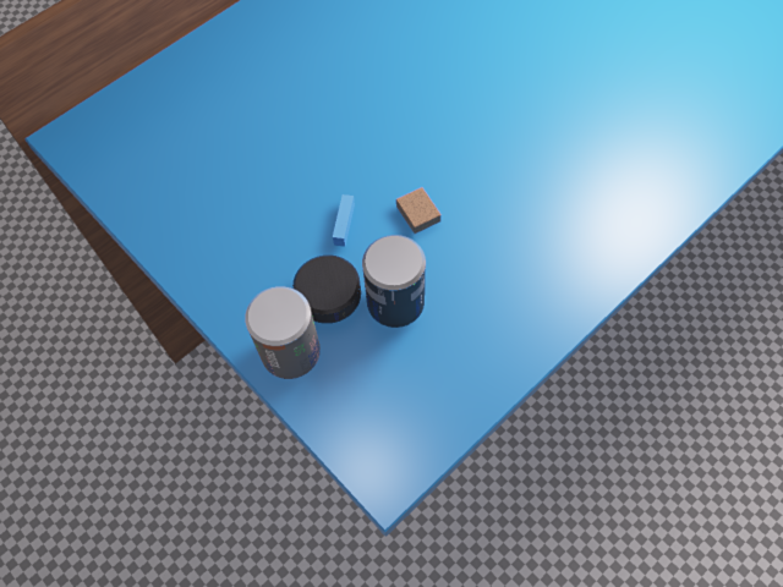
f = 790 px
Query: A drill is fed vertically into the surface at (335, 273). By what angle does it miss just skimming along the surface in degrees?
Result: 90°
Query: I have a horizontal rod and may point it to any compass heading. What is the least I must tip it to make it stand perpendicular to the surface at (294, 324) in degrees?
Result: 89°
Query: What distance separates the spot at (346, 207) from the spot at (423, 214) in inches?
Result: 4 in
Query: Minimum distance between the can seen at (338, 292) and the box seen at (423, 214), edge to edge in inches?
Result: 4 in
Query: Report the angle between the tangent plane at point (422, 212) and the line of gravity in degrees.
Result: 90°
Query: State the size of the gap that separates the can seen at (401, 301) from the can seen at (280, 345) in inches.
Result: 3 in
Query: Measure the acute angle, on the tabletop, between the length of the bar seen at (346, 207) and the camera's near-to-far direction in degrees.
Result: 12°
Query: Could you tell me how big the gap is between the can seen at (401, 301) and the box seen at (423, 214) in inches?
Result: 3 in
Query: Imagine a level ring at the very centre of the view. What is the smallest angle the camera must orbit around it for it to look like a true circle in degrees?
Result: 28°
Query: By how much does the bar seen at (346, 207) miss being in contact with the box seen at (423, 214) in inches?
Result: 2 in
